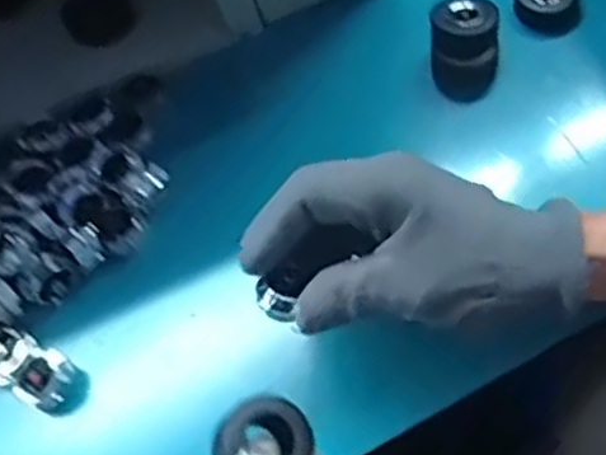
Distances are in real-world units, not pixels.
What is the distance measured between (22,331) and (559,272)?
258mm

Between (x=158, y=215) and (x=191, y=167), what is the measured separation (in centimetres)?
3.1

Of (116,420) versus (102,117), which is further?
(102,117)

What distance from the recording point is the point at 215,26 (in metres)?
0.487

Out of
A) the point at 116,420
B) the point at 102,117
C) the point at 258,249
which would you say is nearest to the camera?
the point at 258,249

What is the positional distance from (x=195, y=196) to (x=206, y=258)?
34 mm

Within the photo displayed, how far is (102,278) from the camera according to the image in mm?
438

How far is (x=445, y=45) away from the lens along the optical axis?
1.451 feet

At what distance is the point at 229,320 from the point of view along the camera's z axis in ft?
1.387

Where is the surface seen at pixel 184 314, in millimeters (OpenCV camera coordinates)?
(-56, 42, 430)

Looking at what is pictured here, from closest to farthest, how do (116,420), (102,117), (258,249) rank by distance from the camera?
(258,249), (116,420), (102,117)

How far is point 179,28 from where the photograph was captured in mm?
492

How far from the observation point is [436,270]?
0.324m

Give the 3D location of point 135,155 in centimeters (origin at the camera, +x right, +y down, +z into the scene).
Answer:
(-8.7, -3.9, 46.2)

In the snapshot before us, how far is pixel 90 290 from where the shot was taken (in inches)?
17.17

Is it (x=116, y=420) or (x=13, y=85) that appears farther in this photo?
(x=13, y=85)

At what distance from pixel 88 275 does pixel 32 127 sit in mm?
98

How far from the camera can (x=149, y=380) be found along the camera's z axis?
16.58 inches

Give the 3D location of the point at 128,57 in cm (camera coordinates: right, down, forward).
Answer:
(-9.7, -9.8, 49.3)

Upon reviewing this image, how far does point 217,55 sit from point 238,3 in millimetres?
34

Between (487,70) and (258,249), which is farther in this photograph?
(487,70)

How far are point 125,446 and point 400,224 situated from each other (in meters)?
0.176

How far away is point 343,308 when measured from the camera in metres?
0.336
